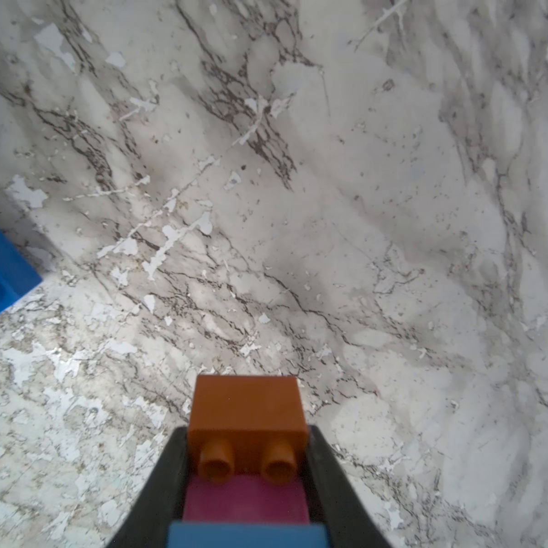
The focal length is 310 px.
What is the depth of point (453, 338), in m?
0.222
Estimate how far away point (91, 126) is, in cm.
13.7
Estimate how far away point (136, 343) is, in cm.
16.5
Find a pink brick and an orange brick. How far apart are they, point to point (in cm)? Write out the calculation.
Pink brick: pixel (243, 501), depth ≈ 7.2 cm
Orange brick: pixel (246, 429), depth ≈ 7.5 cm
Gap across the image ≈ 1.4 cm
Depth gap = 7.5 − 7.2 = 0.3 cm
Straight-line distance = √(gap across the image² + depth gap²) = √(1.4² + 0.3²) = 1.4 cm
